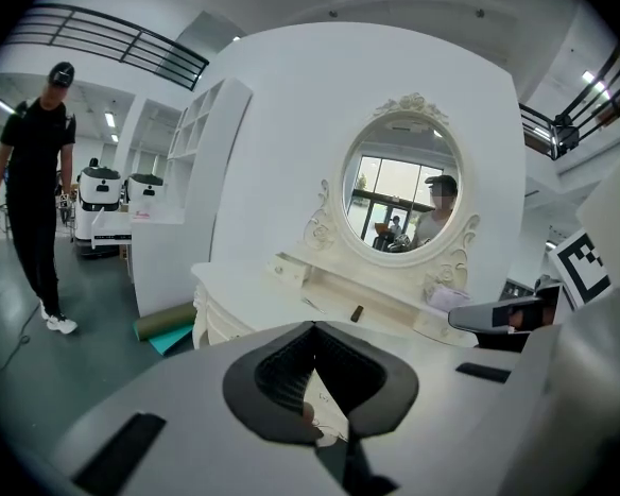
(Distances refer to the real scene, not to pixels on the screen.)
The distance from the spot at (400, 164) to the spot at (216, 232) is 127.4cm.
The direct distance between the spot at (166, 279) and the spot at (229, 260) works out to 51.4cm.
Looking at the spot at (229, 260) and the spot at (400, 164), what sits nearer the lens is the spot at (400, 164).
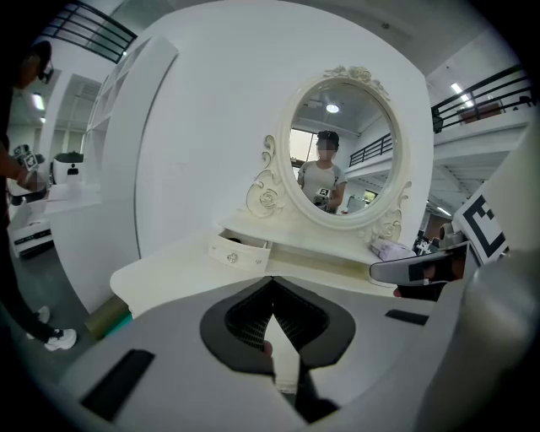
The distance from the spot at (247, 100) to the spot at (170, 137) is 44.8cm.
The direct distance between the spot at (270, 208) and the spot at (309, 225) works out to 15.7cm.
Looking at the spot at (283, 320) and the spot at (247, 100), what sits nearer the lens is the spot at (283, 320).
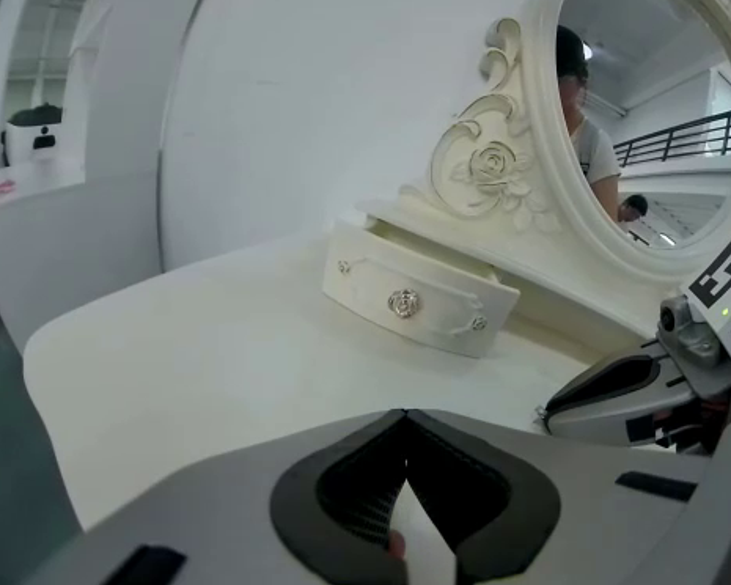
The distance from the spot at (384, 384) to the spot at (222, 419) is 10.2cm.
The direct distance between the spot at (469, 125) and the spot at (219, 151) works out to 56.1cm.
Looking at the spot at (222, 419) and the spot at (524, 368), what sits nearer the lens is the spot at (222, 419).
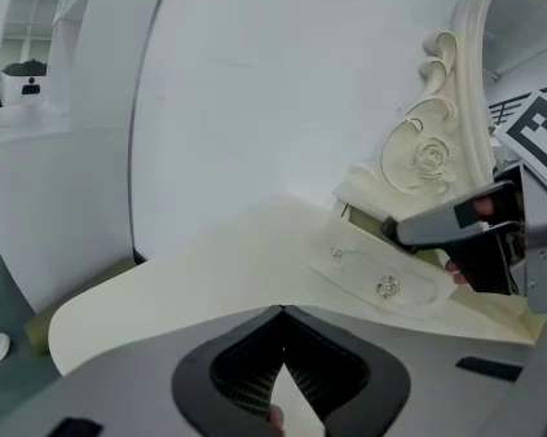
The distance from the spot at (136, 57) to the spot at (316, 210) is 80.8cm.
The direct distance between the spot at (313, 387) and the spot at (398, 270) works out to 15.1cm.
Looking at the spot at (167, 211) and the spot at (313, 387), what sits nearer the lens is the spot at (313, 387).
